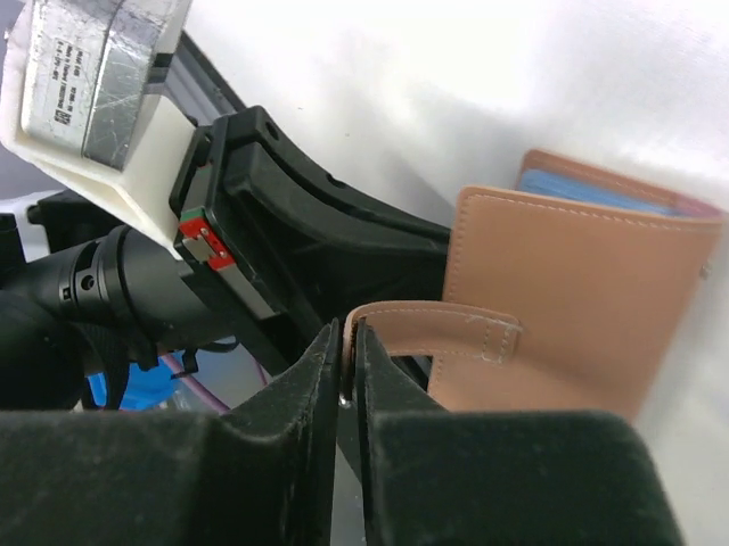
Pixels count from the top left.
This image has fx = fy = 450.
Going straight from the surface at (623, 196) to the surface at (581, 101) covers 40 mm.
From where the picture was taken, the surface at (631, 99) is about 150 mm away.
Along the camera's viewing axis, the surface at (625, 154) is 155 mm out.
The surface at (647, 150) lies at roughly 150 mm from the camera.
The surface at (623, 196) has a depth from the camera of 152 mm.
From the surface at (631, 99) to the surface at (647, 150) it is 18 mm.
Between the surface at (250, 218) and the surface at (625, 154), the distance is 131 mm.
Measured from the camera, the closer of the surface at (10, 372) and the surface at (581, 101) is the surface at (10, 372).
